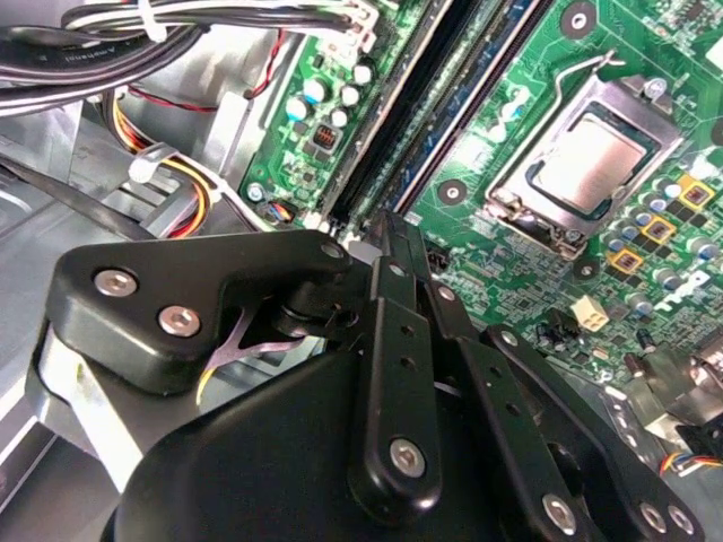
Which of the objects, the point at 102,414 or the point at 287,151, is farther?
the point at 287,151

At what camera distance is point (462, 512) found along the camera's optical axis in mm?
69

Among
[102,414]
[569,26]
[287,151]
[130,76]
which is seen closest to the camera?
[102,414]

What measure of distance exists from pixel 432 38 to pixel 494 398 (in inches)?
5.09

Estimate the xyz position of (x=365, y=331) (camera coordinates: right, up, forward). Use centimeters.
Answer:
(0.1, -1.4, 9.7)

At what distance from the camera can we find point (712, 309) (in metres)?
0.214

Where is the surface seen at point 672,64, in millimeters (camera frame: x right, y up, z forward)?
(113, 73, 159)

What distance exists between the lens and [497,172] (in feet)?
0.607

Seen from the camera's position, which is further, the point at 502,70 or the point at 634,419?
the point at 634,419

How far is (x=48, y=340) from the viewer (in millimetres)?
76

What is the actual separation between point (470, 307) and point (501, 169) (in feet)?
0.238

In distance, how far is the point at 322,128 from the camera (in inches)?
6.85

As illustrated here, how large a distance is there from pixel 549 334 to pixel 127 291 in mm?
201

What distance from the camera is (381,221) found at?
0.165 metres

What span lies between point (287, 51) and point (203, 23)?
63 millimetres

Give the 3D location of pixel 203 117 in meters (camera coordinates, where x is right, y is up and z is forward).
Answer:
(-0.069, 0.065, 0.195)

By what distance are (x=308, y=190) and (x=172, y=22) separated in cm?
9.1

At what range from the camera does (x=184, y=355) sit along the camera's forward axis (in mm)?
70

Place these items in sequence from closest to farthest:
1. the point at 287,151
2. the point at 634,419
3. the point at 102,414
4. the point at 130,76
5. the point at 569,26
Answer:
1. the point at 102,414
2. the point at 130,76
3. the point at 569,26
4. the point at 287,151
5. the point at 634,419

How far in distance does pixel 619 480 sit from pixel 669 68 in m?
0.149

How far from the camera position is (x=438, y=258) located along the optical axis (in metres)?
0.208

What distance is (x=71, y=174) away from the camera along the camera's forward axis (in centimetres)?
15.8

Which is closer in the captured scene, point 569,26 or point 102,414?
point 102,414
